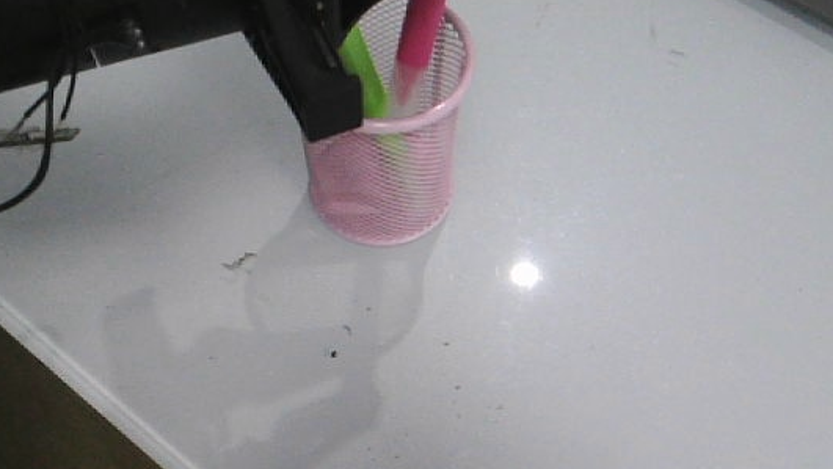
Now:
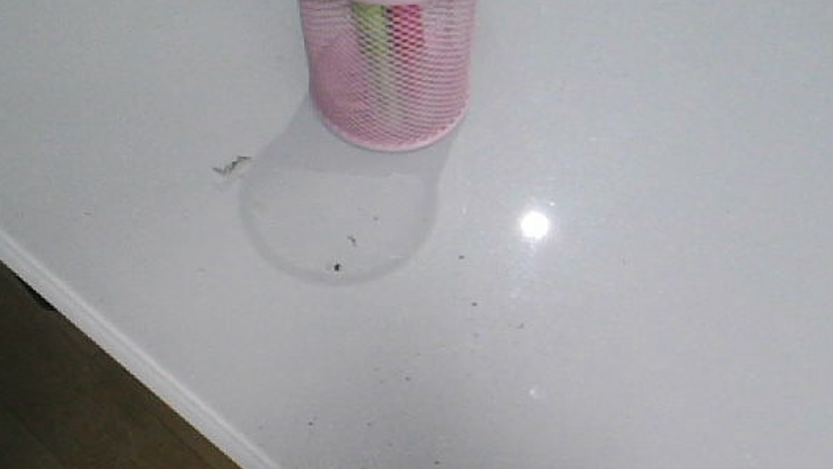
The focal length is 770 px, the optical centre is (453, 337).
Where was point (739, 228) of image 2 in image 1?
[696, 314]
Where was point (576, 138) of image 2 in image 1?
[549, 233]
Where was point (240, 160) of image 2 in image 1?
[247, 256]
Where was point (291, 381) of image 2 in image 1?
[290, 460]
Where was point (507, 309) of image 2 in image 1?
[487, 391]
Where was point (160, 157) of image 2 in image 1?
[173, 254]
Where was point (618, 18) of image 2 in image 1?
[587, 122]
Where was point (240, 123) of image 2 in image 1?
[246, 221]
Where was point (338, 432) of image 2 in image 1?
out of view
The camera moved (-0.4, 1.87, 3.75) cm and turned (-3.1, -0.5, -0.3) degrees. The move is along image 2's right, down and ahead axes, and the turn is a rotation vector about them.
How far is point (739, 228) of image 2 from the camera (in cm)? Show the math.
In image 1: (696, 314)
Lens distortion: small
Without the rotation = (696, 314) rotated by (3.1, 0.5, 0.3) degrees = (704, 273)
Parallax in y = 273 − 228 = 45 px
Pixels from centre = 273 − 337 = -64 px
Depth = (focal length × move down − pixels from centre × move ahead) ÷ parallax = (770 × 1.87 − (-64) × 3.75) ÷ 45 = (1439.9 − (-240)) ÷ 45 = 1679.9 ÷ 45 = 37.3 cm
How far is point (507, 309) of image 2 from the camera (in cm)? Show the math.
In image 1: (487, 391)
Lens distortion: small
Without the rotation = (487, 391) rotated by (3.1, 0.5, 0.3) degrees = (493, 349)
Parallax in y = 349 − 309 = 40 px
Pixels from centre = 349 − 337 = 12 px
Depth = (focal length × move down − pixels from centre × move ahead) ÷ parallax = (770 × 1.87 − 12 × 3.75) ÷ 40 = (1439.9 − 45) ÷ 40 = 1394.9 ÷ 40 = 34.9 cm
